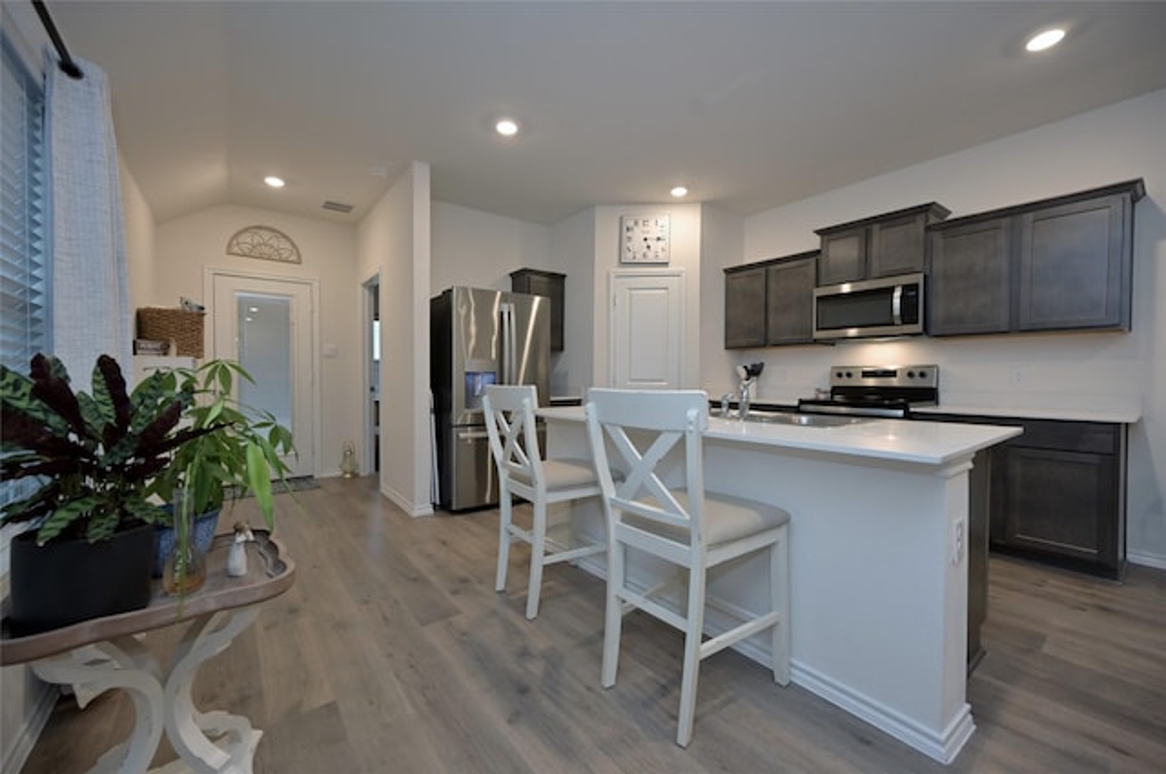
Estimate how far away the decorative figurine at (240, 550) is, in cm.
113.8
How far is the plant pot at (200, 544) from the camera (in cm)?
111.3
